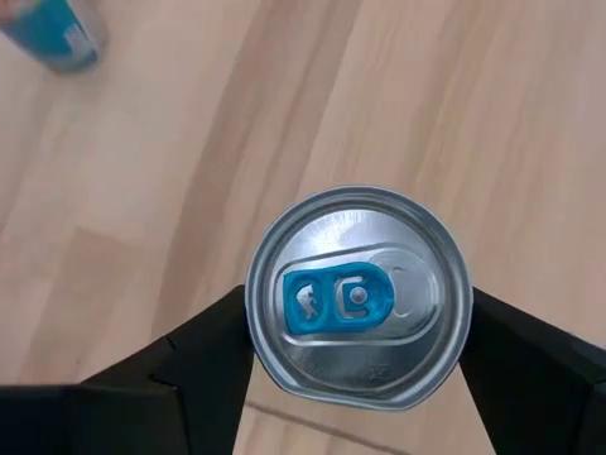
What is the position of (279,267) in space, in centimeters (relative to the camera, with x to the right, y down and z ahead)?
(-0.5, 1.0, 9.8)

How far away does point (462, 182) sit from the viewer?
0.240 metres

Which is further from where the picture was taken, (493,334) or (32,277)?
(32,277)

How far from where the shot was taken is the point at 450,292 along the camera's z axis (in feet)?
0.307

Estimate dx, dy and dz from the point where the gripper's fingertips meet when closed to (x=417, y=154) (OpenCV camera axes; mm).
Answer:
(54, -62, 134)

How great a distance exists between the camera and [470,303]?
8.7 centimetres

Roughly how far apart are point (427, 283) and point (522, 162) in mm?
187

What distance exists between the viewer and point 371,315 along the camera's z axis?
92mm

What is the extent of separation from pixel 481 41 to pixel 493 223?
0.113 m

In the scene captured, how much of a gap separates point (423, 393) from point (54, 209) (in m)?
0.283

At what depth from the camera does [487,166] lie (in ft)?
0.791

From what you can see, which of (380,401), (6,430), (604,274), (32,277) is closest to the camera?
(6,430)

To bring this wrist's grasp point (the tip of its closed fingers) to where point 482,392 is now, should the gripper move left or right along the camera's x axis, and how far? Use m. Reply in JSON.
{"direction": "right", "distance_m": 0.024}

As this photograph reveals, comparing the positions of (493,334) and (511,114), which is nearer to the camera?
(493,334)

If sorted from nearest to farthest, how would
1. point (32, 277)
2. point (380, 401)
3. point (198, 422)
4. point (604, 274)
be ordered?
point (198, 422)
point (380, 401)
point (604, 274)
point (32, 277)

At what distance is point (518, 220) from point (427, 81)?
0.100 meters

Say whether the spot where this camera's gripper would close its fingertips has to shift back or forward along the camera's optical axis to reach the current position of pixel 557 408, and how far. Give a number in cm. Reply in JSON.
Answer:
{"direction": "back", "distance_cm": 4.6}

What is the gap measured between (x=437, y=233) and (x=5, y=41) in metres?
0.341

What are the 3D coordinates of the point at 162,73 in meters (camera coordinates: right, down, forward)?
(-0.100, -0.109, 0.294)

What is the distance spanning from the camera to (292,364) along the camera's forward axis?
93 mm

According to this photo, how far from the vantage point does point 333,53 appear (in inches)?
11.61

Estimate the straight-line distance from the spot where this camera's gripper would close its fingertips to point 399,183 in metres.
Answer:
0.146

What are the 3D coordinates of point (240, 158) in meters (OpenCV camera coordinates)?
(-0.044, -0.048, 0.290)

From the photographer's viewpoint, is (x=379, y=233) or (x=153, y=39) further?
(x=153, y=39)

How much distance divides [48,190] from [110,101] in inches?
2.94

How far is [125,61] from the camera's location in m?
0.295

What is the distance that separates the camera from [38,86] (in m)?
0.293
